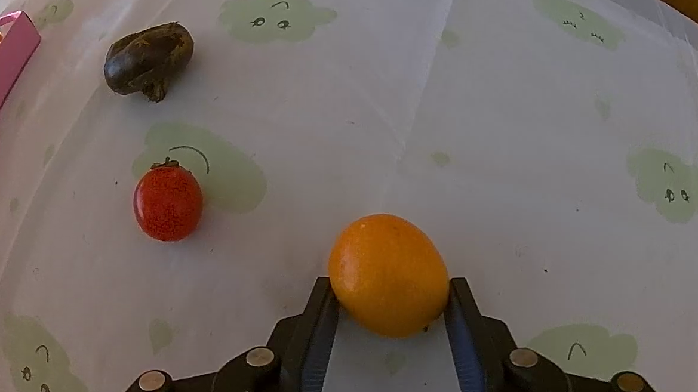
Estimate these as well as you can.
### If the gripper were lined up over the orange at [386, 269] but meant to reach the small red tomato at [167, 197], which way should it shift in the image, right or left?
Left

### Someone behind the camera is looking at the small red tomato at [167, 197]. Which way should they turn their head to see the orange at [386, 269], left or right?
Right

